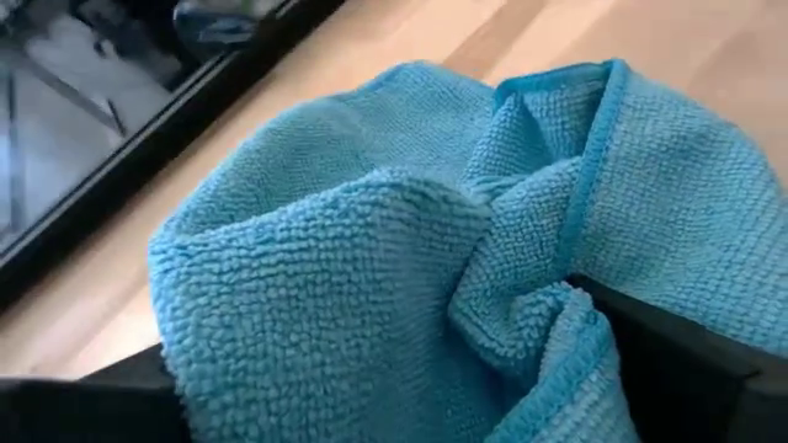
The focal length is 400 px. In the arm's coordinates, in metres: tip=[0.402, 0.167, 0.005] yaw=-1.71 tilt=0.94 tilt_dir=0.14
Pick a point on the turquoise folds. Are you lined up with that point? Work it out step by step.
Turquoise folds: pixel (405, 257)
Where the gripper would land if lowered vertically: (434, 294)
Error right in the picture ≈ 0.004 m
Error up in the picture ≈ -0.006 m, ignoring height (the point only appears above the landing spot because of the viewpoint)
Picture right, in the arm's axes = (cos(yaw), sin(yaw)) = (cos(-1.71), sin(-1.71)) = (-0.139, -0.990)
Picture up, in the arm's axes = (-sin(yaw), cos(yaw)) = (0.990, -0.139)
Move = error right × picture right + error up × picture up = 0.004 × (-0.139, -0.990) + (-0.006) × (0.990, -0.139) = (-0.006, -0.003) m
New position = tip + move = (0.402, 0.167) + (-0.006, -0.003) = (0.396, 0.164) m
Distance to move = √((-0.006)² + (-0.003)²) = 0.007 m
Lined up (within 0.02 m)? 0.007 < 0.02, so yes
